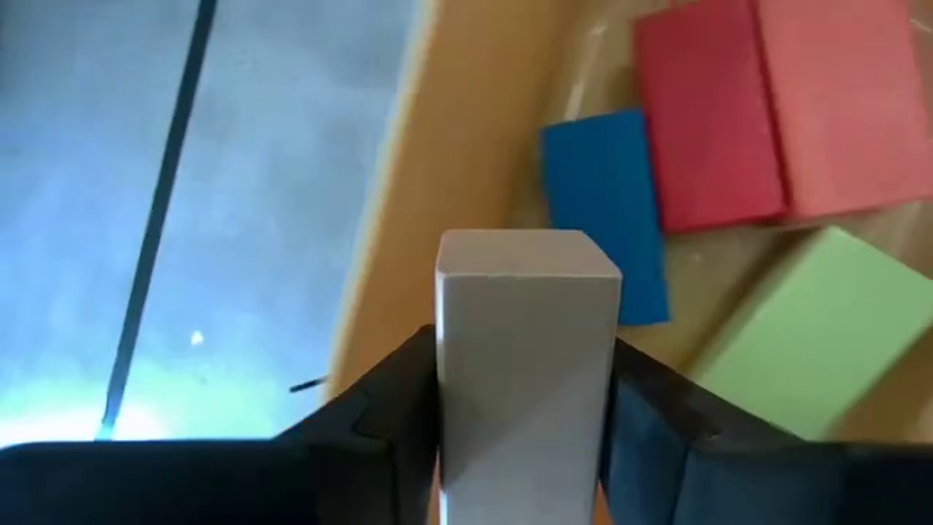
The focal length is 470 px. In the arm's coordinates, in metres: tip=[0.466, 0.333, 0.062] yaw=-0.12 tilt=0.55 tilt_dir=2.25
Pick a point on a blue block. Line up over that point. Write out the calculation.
Blue block: pixel (605, 204)
Where the gripper would land: (513, 349)
Gap right in the image ≈ 0.018 m
Gap up in the image ≈ 0.035 m
Image right, in the arm's axes = (cos(yaw), sin(yaw)) = (cos(-0.12), sin(-0.12)) = (0.993, -0.120)
Image up, in the arm's axes = (-sin(yaw), cos(yaw)) = (0.120, 0.993)
Move = gap right * image right + gap up * image up = 0.018 * (0.993, -0.120) + 0.035 * (0.120, 0.993) = (0.022, 0.033) m
Target = tip + move = (0.466, 0.333) + (0.022, 0.033) = (0.488, 0.366) m
Distance to move = sqrt(0.022^2 + 0.033^2) = 0.040 m
Lined up before the move (within 0.02 m)? 0.040 >= 0.02, so no
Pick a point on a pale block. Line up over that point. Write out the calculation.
Pale block: pixel (525, 365)
Where the gripper would land: (513, 349)
Gap right in the image ≈ 0.013 m
Gap up in the image ≈ 0.002 m
Image right, in the arm's axes = (cos(yaw), sin(yaw)) = (cos(-0.12), sin(-0.12)) = (0.993, -0.120)
Image up, in the arm's axes = (-sin(yaw), cos(yaw)) = (0.120, 0.993)
Move = gap right * image right + gap up * image up = 0.013 * (0.993, -0.120) + 0.002 * (0.120, 0.993) = (0.013, 0.000) m
Target = tip + move = (0.466, 0.333) + (0.013, 0.000) = (0.479, 0.333) m
Distance to move = sqrt(0.013^2 + 0.000^2) = 0.013 m
Lined up before the move (within 0.02 m)? 0.013 < 0.02, so yes
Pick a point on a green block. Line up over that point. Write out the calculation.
Green block: pixel (809, 343)
Where the gripper would land: (513, 349)
Gap right in the image ≈ 0.064 m
Gap up in the image ≈ 0.001 m
Image right, in the arm's axes = (cos(yaw), sin(yaw)) = (cos(-0.12), sin(-0.12)) = (0.993, -0.120)
Image up, in the arm's axes = (-sin(yaw), cos(yaw)) = (0.120, 0.993)
Move = gap right * image right + gap up * image up = 0.064 * (0.993, -0.120) + 0.001 * (0.120, 0.993) = (0.064, -0.007) m
Target = tip + move = (0.466, 0.333) + (0.064, -0.007) = (0.530, 0.326) m
Distance to move = sqrt(0.064^2 + (-0.007)^2) = 0.064 m
Lined up before the move (within 0.02 m)? 0.064 >= 0.02, so no
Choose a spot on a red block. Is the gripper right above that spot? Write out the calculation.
Red block: pixel (707, 124)
Where the gripper would land: (513, 349)
Gap right in the image ≈ 0.043 m
Gap up in the image ≈ 0.055 m
Image right, in the arm's axes = (cos(yaw), sin(yaw)) = (cos(-0.12), sin(-0.12)) = (0.993, -0.120)
Image up, in the arm's axes = (-sin(yaw), cos(yaw)) = (0.120, 0.993)
Move = gap right * image right + gap up * image up = 0.043 * (0.993, -0.120) + 0.055 * (0.120, 0.993) = (0.049, 0.049) m
Target = tip + move = (0.466, 0.333) + (0.049, 0.049) = (0.515, 0.382) m
Distance to move = sqrt(0.049^2 + 0.049^2) = 0.069 m
Lined up (within 0.02 m)? 0.069 >= 0.02, so no
